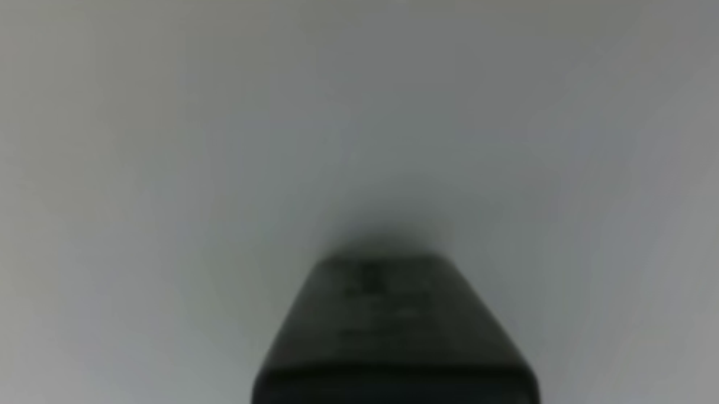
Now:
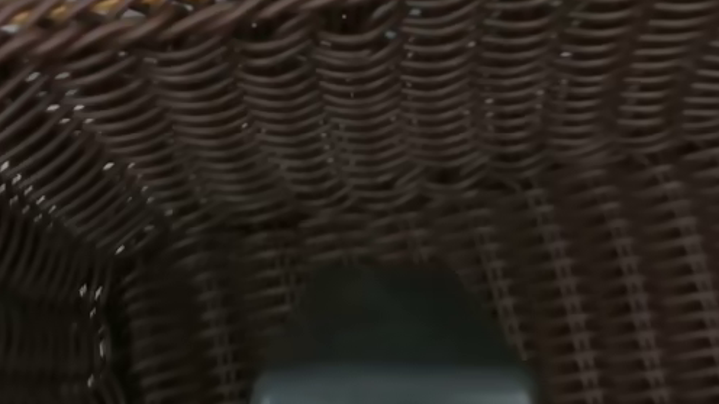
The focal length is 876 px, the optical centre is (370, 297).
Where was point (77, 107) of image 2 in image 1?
out of view
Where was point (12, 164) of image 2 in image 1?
out of view
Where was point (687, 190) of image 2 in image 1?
out of view
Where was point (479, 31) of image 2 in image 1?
out of view
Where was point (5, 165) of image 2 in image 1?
out of view
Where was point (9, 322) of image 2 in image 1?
out of view
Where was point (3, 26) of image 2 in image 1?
out of view
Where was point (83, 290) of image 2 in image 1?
out of view
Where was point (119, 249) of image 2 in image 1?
out of view
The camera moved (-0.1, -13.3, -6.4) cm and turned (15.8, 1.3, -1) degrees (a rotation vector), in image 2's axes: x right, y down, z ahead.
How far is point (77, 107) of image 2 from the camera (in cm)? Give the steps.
Match in image 1: out of view, so can't triangulate
Estimated depth: about 22.8 cm
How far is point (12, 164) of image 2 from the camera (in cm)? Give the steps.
Match in image 1: out of view, so can't triangulate
Estimated depth: about 22.9 cm
